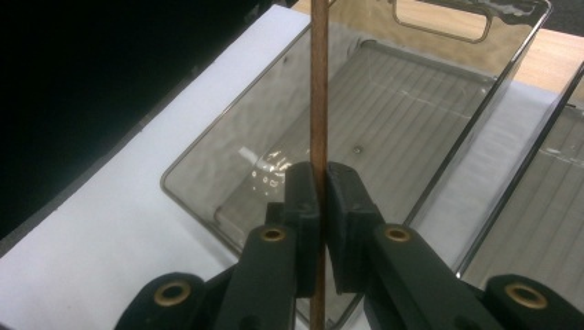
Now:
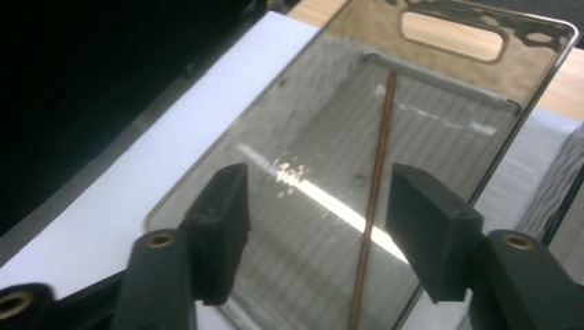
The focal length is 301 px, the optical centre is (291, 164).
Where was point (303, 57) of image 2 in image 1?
[305, 36]
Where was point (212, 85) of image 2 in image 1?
[220, 72]
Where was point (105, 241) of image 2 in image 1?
[119, 211]
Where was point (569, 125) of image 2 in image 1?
[550, 98]
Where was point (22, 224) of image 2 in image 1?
[28, 222]
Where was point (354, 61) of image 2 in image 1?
[352, 46]
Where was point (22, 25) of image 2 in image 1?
[35, 26]
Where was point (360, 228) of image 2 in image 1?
hidden
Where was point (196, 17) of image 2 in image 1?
[201, 20]
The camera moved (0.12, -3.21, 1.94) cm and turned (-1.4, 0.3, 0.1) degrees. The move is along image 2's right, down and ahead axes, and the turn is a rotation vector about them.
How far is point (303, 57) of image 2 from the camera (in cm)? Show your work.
In image 1: (305, 36)
Lens distortion: small
With the camera's turn undone = (305, 36) rotated by (1.4, -0.3, -0.1) degrees = (303, 27)
Parallax in y = 27 - 57 = -30 px
Pixels from centre = 27 - 164 = -137 px
Depth = (focal length * move down - pixels from centre * move ahead) / parallax = (301 * (-3.21) - (-137) * 1.94) / (-30) = (-966.21 - (-265.78)) / (-30) = -700.43 / (-30) = 23.3 cm
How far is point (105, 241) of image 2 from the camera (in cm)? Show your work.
In image 1: (119, 211)
Lens distortion: small
With the camera's turn undone = (119, 211) rotated by (1.4, -0.3, -0.1) degrees = (118, 204)
Parallax in y = 204 - 241 = -37 px
Pixels from centre = 204 - 164 = 40 px
Depth = (focal length * move down - pixels from centre * move ahead) / parallax = (301 * (-3.21) - 40 * 1.94) / (-37) = (-966.21 - 77.6) / (-37) = -1043.81 / (-37) = 28.2 cm
